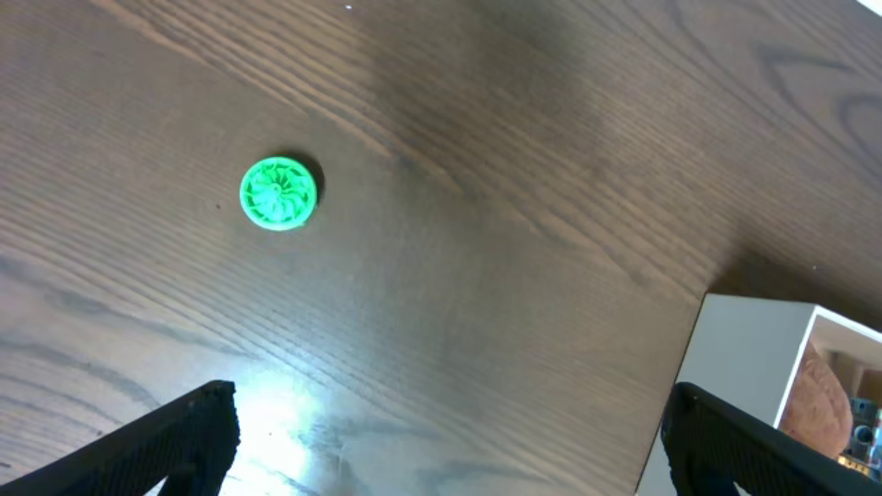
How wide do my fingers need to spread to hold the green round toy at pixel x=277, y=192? 0.053 metres
